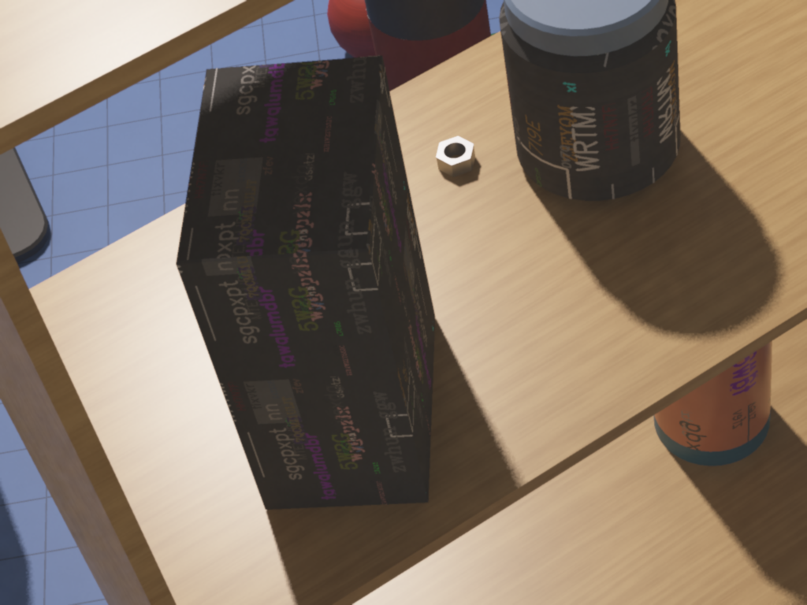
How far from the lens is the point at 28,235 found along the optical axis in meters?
1.262

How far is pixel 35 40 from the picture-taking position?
49.2 cm

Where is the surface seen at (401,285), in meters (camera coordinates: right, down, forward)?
(-0.001, -0.006, 0.685)

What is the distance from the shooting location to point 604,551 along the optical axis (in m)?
1.039

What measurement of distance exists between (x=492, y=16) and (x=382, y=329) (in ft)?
2.460

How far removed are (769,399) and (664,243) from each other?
0.937ft

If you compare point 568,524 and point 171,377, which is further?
point 568,524

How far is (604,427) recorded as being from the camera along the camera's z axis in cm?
73.9

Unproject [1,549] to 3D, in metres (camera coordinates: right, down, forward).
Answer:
(-0.246, 0.151, 1.109)

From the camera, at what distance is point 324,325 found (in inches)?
25.24

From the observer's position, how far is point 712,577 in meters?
1.018

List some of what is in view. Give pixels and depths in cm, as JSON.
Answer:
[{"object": "box", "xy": [312, 281], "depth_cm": 62.3}]

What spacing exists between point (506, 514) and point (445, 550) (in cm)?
4.2

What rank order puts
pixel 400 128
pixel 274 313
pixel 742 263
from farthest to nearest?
pixel 400 128 > pixel 742 263 > pixel 274 313

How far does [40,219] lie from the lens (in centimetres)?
127.0

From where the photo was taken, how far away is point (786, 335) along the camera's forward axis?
3.666ft

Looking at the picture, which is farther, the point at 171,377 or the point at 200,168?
the point at 171,377

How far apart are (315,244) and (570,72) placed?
0.186 metres
